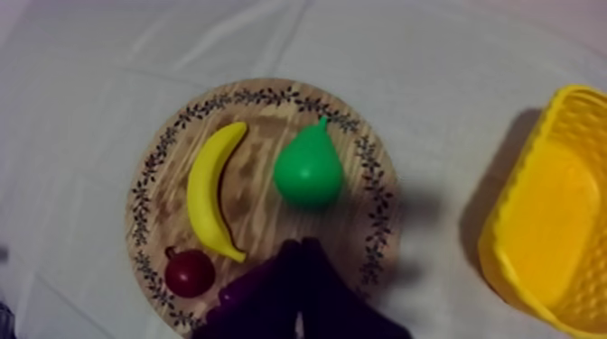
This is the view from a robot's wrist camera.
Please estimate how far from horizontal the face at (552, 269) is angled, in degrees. 0
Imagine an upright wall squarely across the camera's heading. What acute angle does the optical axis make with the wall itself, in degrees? 18
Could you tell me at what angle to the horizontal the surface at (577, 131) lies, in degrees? 82
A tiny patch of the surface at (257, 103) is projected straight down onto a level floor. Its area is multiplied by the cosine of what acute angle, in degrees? 9
